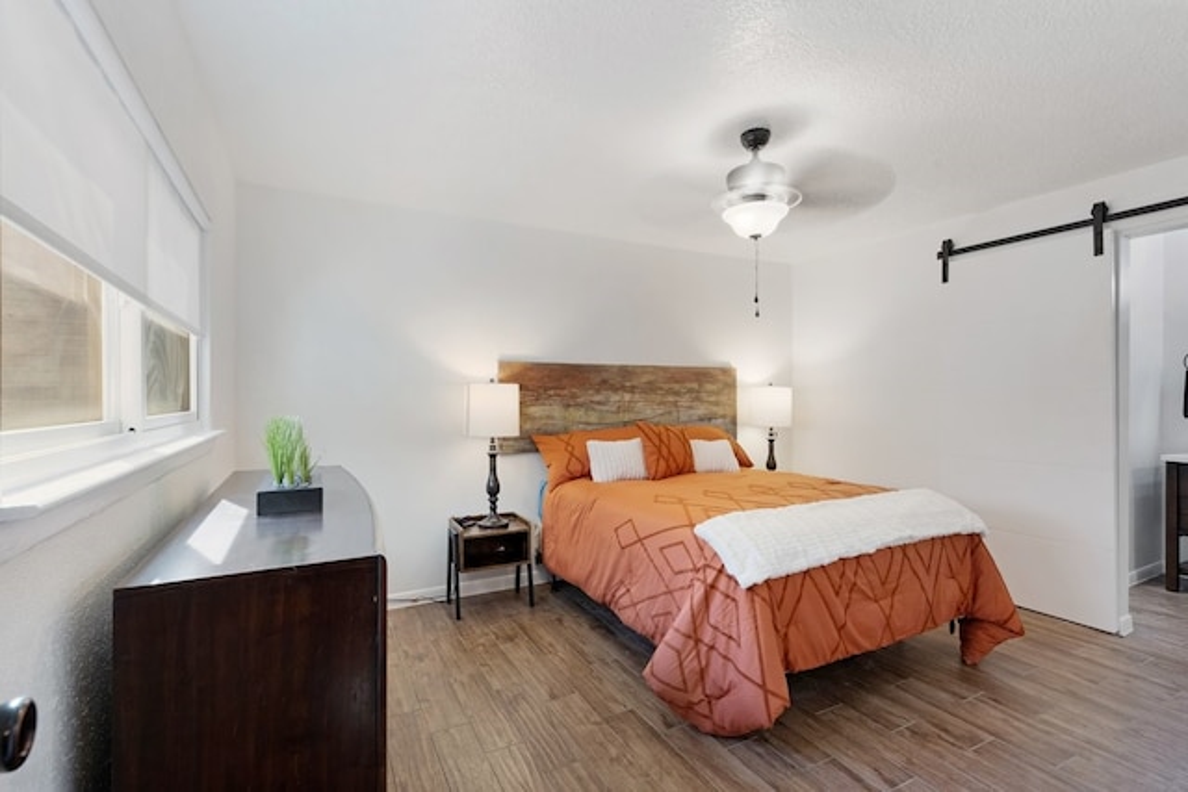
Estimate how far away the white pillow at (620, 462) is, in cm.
349.0
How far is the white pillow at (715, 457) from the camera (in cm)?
381.6
